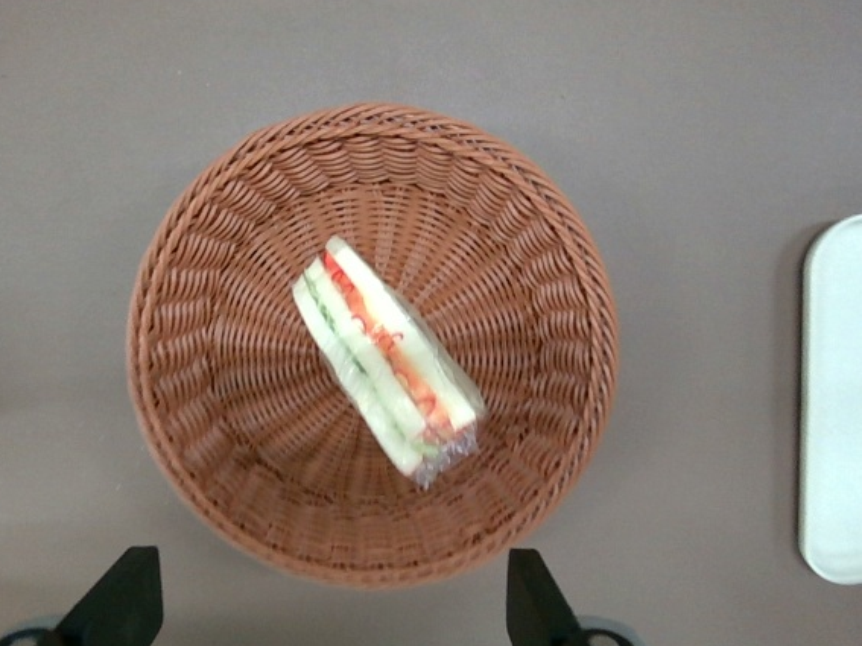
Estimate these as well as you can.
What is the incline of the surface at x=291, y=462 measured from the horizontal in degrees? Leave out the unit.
6
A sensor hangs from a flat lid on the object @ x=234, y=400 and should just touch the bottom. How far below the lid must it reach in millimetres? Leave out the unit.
45
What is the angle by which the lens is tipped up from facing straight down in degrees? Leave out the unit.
9
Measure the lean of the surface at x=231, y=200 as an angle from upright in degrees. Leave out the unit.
28
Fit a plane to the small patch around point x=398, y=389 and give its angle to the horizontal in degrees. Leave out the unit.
41
